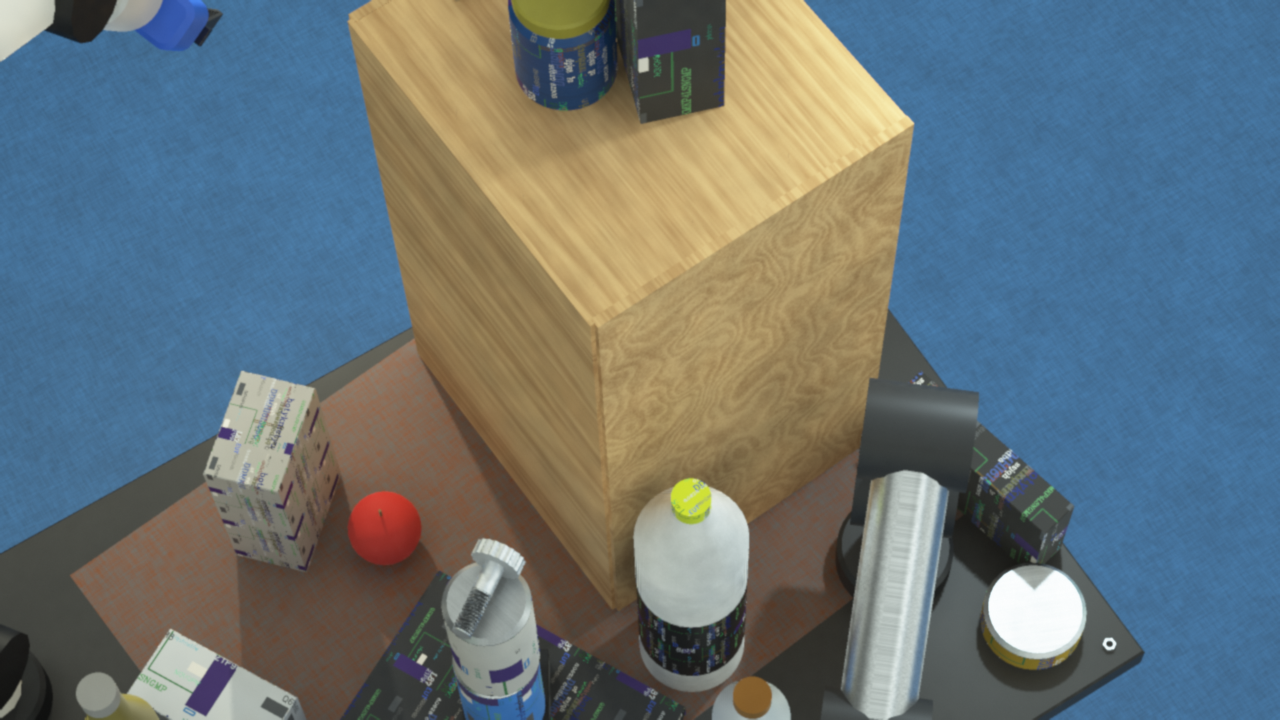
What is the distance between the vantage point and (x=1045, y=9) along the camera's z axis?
11.100 feet

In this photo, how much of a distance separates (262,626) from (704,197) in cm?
66.1

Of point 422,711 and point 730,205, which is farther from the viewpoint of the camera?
point 422,711

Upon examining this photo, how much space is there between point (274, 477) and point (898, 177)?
1.875 feet

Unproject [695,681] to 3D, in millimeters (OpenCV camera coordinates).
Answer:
(46, 265, 2209)

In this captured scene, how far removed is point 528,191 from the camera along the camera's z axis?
1830mm

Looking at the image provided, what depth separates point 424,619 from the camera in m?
2.244

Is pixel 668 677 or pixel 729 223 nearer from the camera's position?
pixel 729 223

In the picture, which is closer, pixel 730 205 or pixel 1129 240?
pixel 730 205

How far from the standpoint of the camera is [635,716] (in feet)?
7.229

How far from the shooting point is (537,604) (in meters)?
2.268

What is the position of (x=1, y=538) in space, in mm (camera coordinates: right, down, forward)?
(-736, 206, 3095)

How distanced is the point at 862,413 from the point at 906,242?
1010mm

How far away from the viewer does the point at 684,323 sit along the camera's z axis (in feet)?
6.133

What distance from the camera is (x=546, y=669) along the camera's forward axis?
7.182 feet

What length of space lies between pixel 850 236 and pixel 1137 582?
1233mm

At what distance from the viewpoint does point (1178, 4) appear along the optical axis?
133.19 inches
